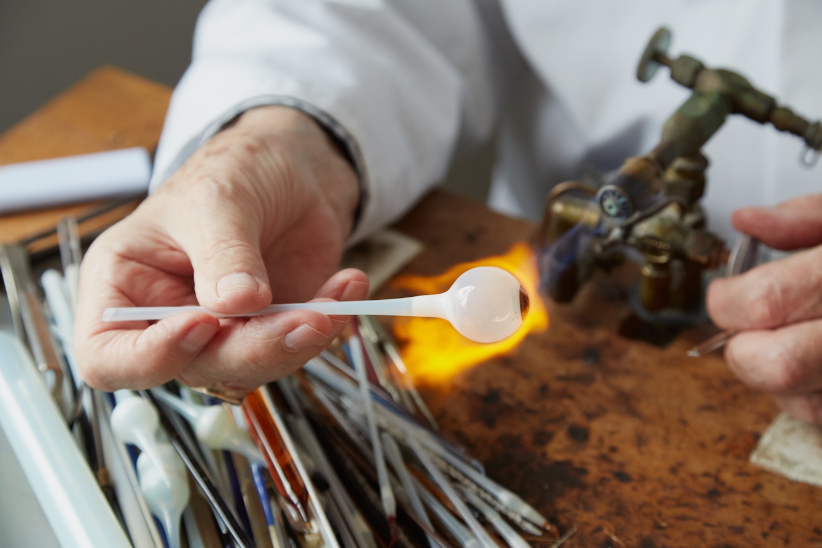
> I want to know how far the white glass rod with bulbous tip located at 457,306 is from the camera. Use inches. No need to be exact. Tell me briefly.
Around 13 in.
> What does the white glass rod with bulbous tip located at 457,306 measure lengthwise in inches? No need to be exact. Tell me briefly.
Roughly 7 in.
